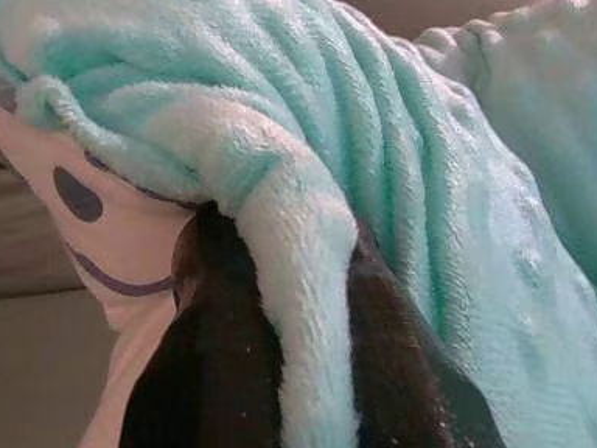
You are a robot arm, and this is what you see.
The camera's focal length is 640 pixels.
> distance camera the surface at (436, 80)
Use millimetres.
121 millimetres
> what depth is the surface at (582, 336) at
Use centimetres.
11.1 centimetres
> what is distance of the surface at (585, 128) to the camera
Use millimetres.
155 millimetres
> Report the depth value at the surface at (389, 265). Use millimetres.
100 millimetres
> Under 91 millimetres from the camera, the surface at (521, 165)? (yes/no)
no
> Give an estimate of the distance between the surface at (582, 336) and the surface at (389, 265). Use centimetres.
3.8 centimetres
